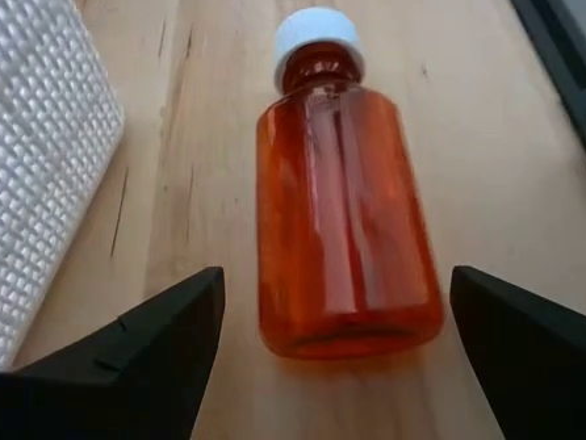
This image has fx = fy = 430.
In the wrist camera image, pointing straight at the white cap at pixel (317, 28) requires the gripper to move up.
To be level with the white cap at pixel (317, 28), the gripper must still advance 40 millimetres.
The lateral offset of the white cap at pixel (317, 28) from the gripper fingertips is 5 millimetres left.
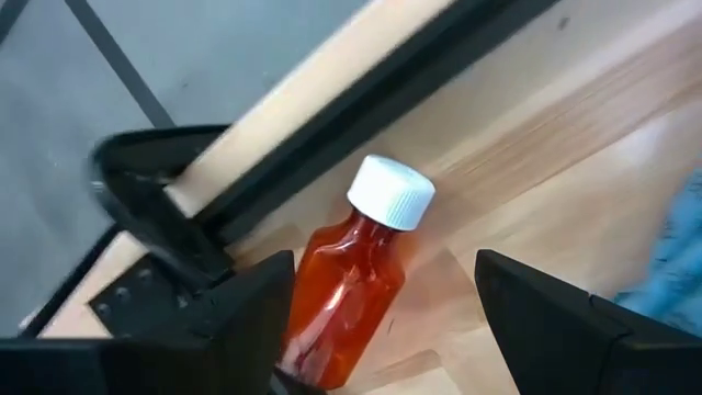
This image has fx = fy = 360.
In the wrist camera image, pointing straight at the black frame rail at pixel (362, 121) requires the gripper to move up.
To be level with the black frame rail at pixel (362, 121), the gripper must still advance 39 millimetres.
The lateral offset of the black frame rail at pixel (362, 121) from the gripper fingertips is 7 millimetres left.
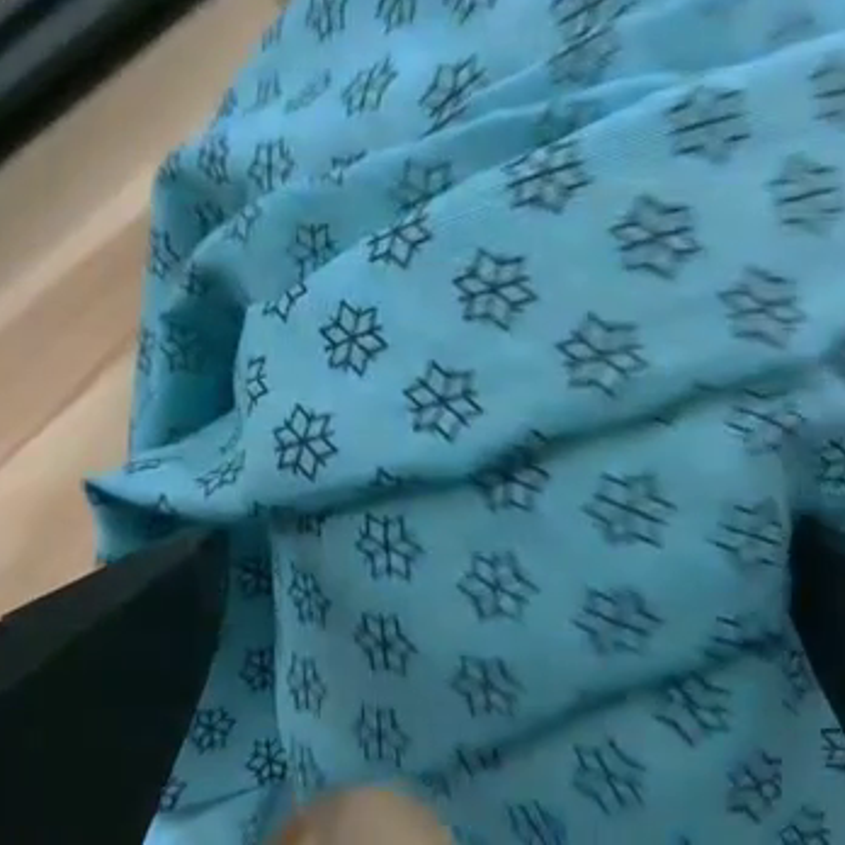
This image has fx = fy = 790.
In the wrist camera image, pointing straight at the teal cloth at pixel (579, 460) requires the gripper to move up.
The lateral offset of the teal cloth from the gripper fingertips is 7 millimetres right.
